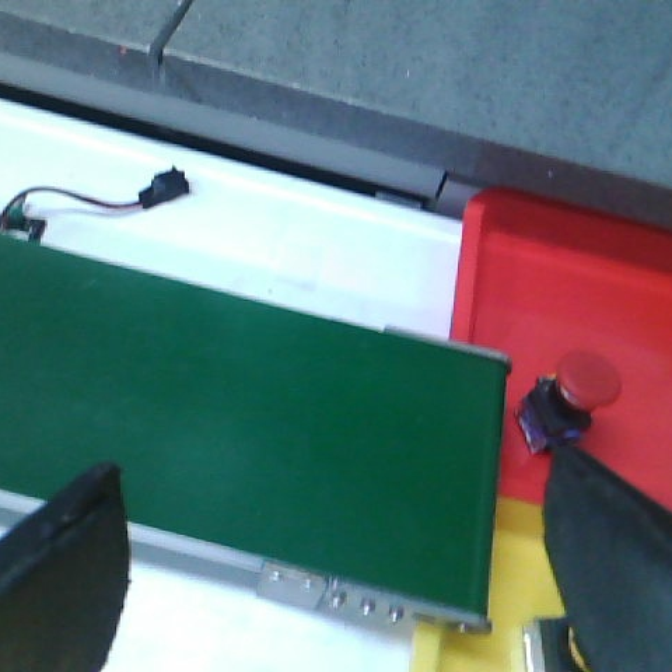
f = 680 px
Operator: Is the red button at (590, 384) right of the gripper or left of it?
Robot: Right
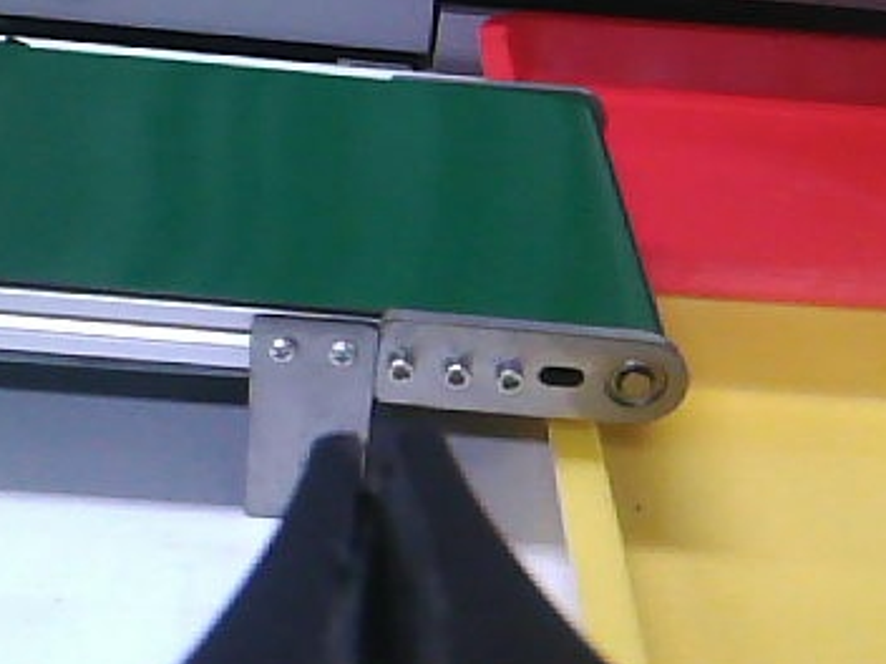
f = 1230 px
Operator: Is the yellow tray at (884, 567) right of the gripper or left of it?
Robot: Right
